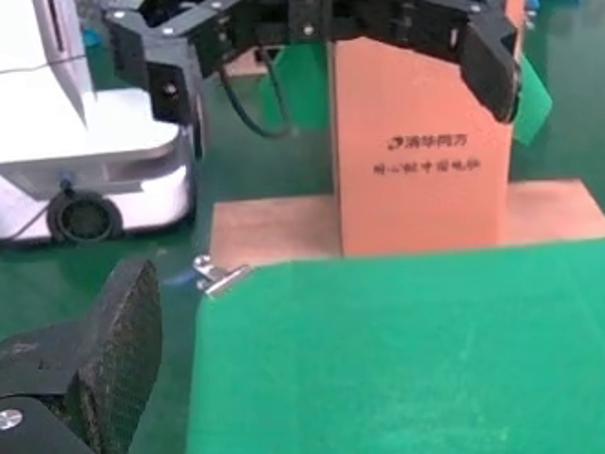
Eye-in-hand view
Find the depth of the tall carton.
Answer:
Around 1.62 meters.
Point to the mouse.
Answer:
This image doesn't seem to have a mouse in it.
Is point x=232, y=142 further away from the camera than point x=379, y=186? Answer yes or no.
Answer:
Yes
Measure point x=541, y=155 to point x=583, y=405, straight line.
Answer:
1.78 meters
